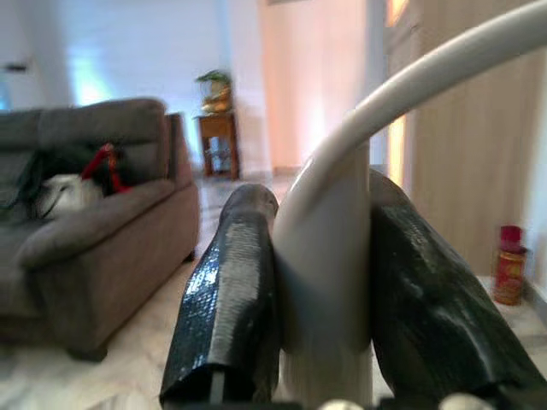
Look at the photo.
The image puts the point at (477, 69) at a depth of 3.6in.
From where the picture was taken, the point at (294, 271) is about 2.7in away.
The point at (297, 312) sits 2.8in from the camera.
Measured point to point, the point at (297, 312) and the point at (455, 392) are 1.8in apart.
The estimated distance from the point at (280, 226) to the point at (294, 271) is 0.4in.
